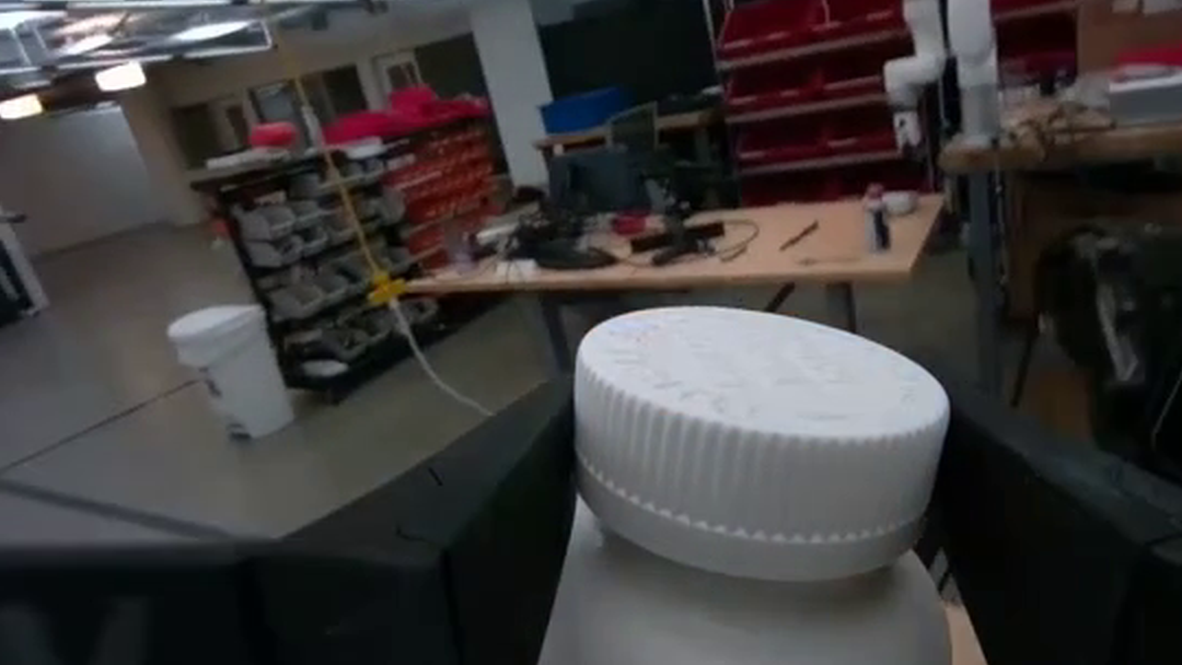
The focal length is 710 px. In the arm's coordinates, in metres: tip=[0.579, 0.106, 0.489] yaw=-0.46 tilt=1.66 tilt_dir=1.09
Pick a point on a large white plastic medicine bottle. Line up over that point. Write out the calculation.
Large white plastic medicine bottle: at (756, 464)
Where the gripper would land: (760, 414)
Offset right in the picture ≈ -0.002 m
Offset up in the picture ≈ -0.034 m
Picture right, in the arm's axes = (cos(yaw), sin(yaw)) = (cos(-0.46), sin(-0.46)) = (0.896, -0.444)
Picture up, in the arm's axes = (-sin(yaw), cos(yaw)) = (0.444, 0.896)
Move = offset right × picture right + offset up × picture up = -0.002 × (0.896, -0.444) + (-0.034) × (0.444, 0.896) = (-0.017, -0.030) m
Target = tip + move = (0.579, 0.106) + (-0.017, -0.030) = (0.562, 0.076) m
Length of the move = √((-0.017)² + (-0.030)²) = 0.034 m
Lined up to begin with (within 0.02 m)? 0.034 ≥ 0.02, so no
